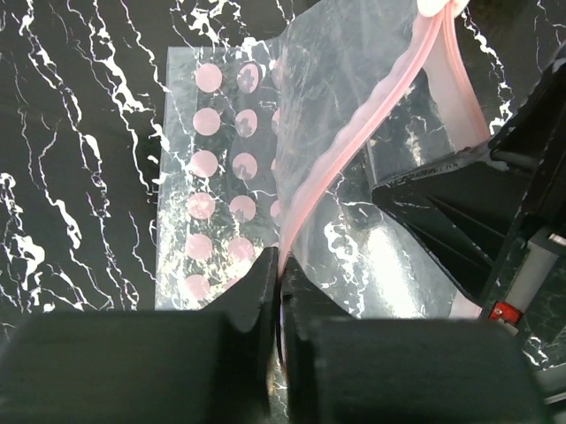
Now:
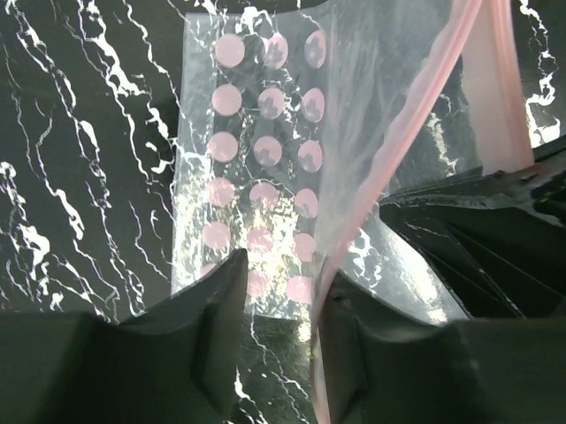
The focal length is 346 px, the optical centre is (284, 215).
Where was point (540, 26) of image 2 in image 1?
[497, 62]
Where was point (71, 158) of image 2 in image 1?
[73, 170]
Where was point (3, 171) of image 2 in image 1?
[2, 182]
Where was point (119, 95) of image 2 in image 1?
[124, 112]
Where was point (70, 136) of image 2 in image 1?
[73, 149]
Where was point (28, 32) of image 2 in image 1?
[40, 52]
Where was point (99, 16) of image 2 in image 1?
[109, 41]
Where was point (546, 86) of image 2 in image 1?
[505, 111]
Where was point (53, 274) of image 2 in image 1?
[46, 284]
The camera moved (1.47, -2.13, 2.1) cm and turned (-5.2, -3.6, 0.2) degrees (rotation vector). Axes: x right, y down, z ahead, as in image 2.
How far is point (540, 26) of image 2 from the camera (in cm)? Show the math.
Match in image 1: (497, 62)
Lens distortion: small
Without the rotation = (497, 62) rotated by (5.2, 3.6, -0.2) degrees = (539, 14)
Shift in y = 14 - 26 = -12 px
Pixels from centre = 14 - 215 = -201 px
Depth = (focal length × move down - pixels from centre × move ahead) / shift = (346 × (-2.13) - (-201) × 2.1) / (-12) = (-736.98 - (-422.1)) / (-12) = -314.88 / (-12) = 26.2 cm
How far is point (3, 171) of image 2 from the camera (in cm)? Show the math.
Match in image 1: (2, 182)
Lens distortion: small
Without the rotation = (2, 182) rotated by (5.2, 3.6, -0.2) degrees = (33, 153)
Shift in x = 33 - 3 = 30 px
Pixels from centre = 33 - 284 = -251 px
Depth = (focal length × move right - pixels from centre × move ahead) / shift = (346 × 1.47 - (-251) × 2.1) / 30 = (508.62 - (-527.1)) / 30 = 1035.72 / 30 = 34.5 cm
